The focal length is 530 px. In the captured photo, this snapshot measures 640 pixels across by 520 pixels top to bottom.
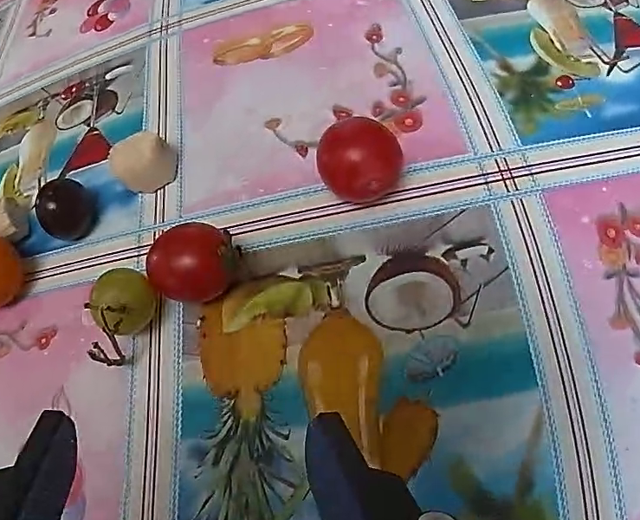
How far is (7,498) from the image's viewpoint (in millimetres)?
71

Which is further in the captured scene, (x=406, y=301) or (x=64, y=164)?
(x=64, y=164)

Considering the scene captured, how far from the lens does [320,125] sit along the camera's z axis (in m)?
0.230

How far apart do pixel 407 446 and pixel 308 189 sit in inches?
4.23

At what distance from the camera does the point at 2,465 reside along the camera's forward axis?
180 millimetres

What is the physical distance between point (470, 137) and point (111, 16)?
247 mm

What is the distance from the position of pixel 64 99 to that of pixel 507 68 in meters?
0.242

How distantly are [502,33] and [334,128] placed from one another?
0.376 ft

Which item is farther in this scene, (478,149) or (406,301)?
(478,149)

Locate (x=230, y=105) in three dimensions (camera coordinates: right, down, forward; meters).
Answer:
(-0.040, -0.074, 0.246)

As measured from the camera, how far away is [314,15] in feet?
0.868

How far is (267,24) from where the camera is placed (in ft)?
0.881

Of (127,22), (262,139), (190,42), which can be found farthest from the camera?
(127,22)

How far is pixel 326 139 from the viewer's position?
0.642 ft

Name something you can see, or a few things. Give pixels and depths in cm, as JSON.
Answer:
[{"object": "green fruit", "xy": [121, 301], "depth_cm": 18.0}, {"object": "red tomato", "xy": [191, 260], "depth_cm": 18.0}]

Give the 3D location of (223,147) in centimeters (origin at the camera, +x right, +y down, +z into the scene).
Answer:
(-4.2, -5.1, 23.4)

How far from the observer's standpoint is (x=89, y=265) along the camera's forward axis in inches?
8.61

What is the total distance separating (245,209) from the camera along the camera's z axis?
0.710 ft
